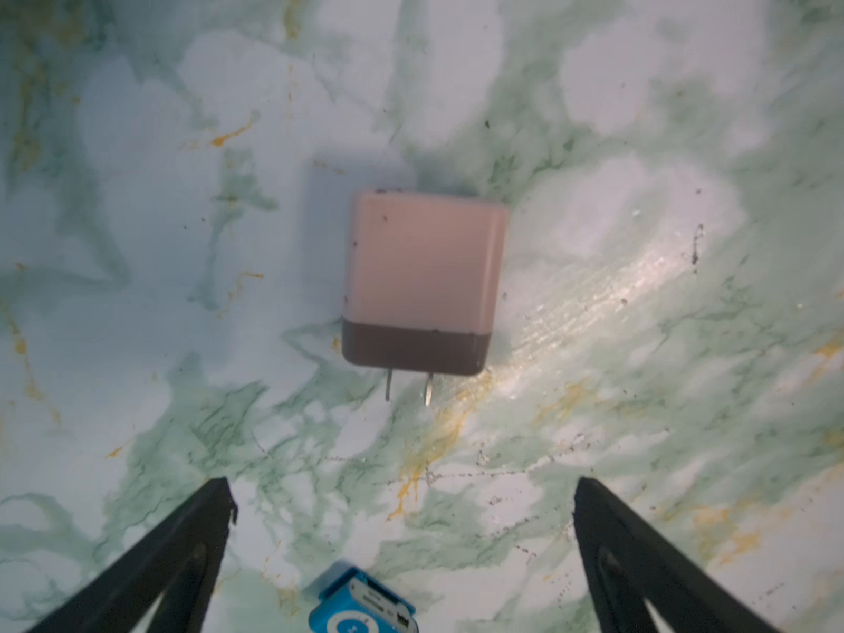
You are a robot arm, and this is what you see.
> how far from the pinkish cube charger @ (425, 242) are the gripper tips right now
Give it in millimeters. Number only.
64
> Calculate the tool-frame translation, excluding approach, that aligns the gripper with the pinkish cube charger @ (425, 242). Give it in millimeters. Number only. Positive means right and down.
8, -60
